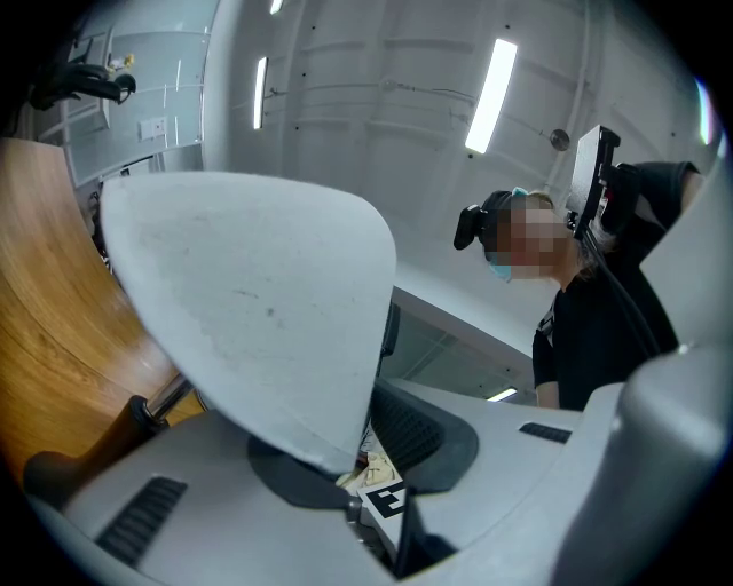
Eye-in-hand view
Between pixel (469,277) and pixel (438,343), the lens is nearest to pixel (469,277).
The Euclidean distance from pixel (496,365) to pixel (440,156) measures 3.4 meters.
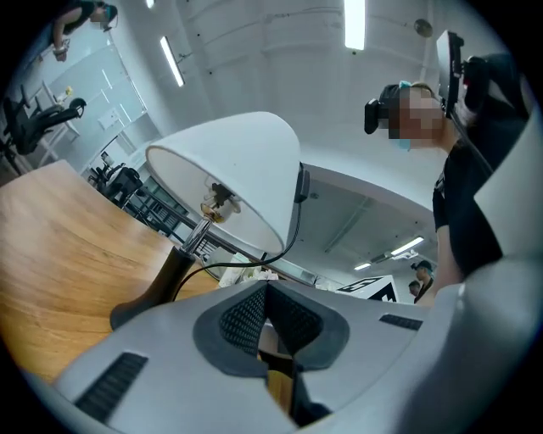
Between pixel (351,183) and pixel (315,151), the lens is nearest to pixel (351,183).
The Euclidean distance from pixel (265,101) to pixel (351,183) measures 2.2 meters.
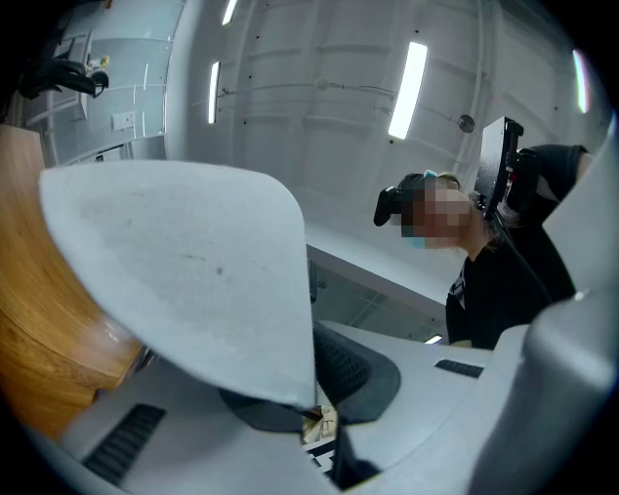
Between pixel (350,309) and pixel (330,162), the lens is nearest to pixel (330,162).
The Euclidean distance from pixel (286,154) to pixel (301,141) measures 0.4 meters.
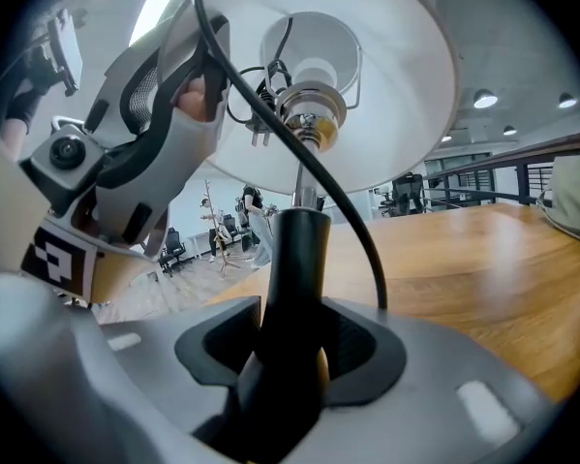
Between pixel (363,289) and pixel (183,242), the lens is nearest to pixel (363,289).
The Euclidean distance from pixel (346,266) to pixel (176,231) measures 4.4 meters.
